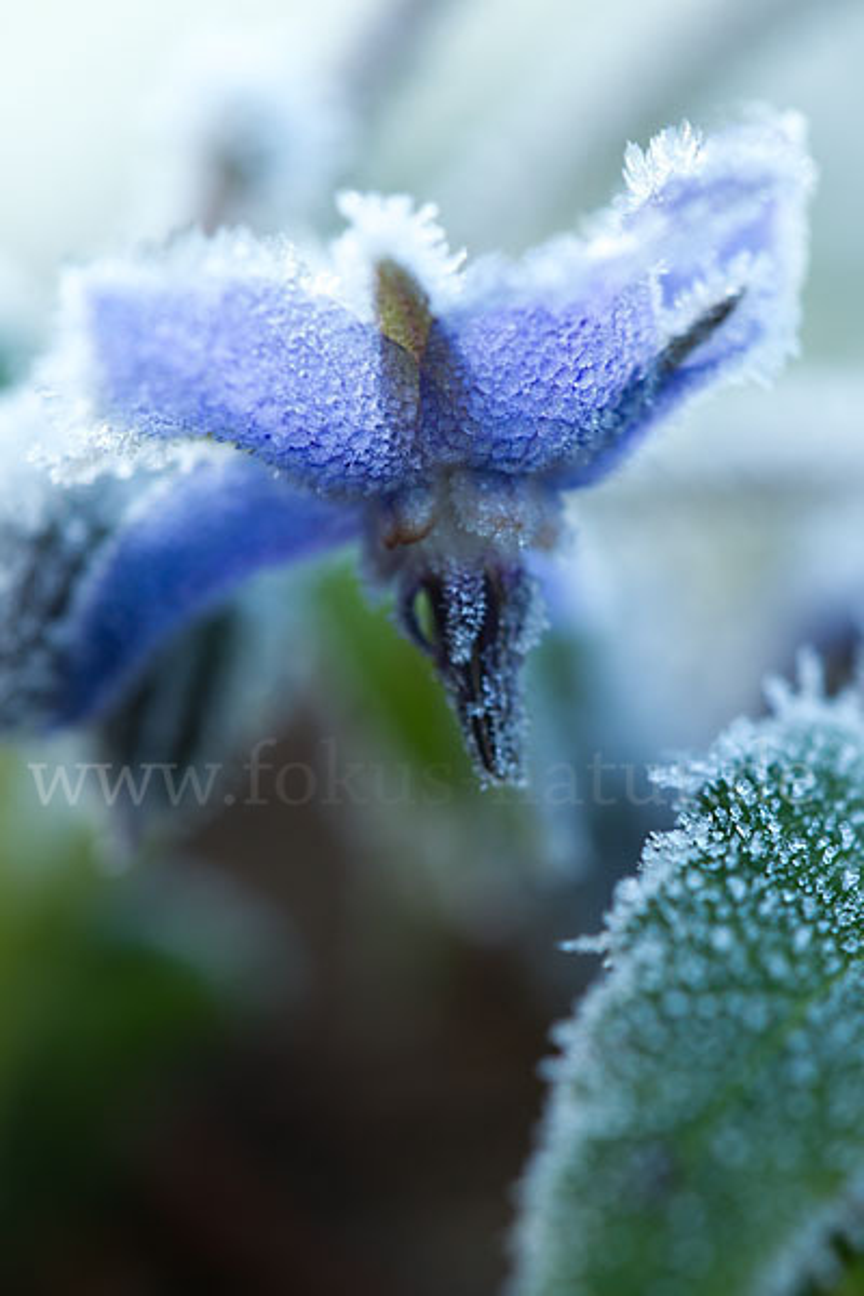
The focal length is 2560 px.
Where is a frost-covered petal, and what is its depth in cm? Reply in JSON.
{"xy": [627, 309], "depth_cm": 6.4}
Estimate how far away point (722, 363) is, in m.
0.069
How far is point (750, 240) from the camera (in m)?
0.068
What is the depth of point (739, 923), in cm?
6.3
